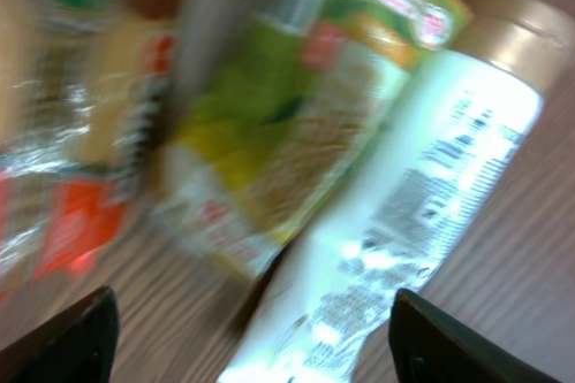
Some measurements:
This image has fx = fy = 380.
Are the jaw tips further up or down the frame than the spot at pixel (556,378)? up
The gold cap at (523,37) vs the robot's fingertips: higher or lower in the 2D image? higher
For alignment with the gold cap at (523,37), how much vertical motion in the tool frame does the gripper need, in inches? 2.4 inches up
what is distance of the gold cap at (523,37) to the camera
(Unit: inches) about 5.5 inches
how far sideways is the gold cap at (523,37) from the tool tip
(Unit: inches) 4.0 inches right
